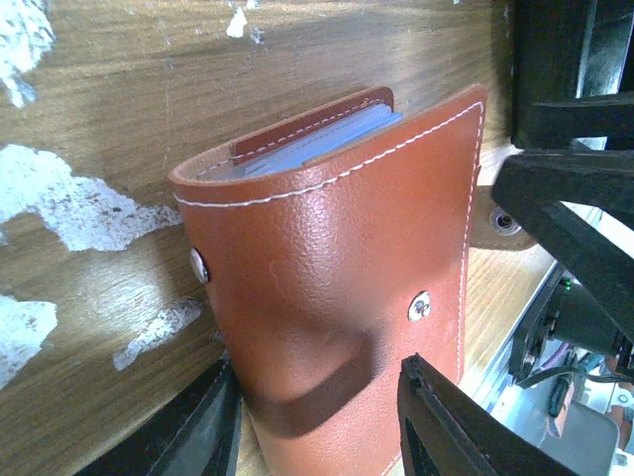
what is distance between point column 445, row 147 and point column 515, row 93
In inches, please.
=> about 5.5 in
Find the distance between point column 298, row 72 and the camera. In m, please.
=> about 0.090 m
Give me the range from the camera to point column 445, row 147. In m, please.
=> about 0.086 m
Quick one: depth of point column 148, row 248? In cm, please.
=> about 7.3 cm
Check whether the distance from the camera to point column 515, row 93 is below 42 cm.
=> yes
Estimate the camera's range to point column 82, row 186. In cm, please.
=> about 6.2 cm
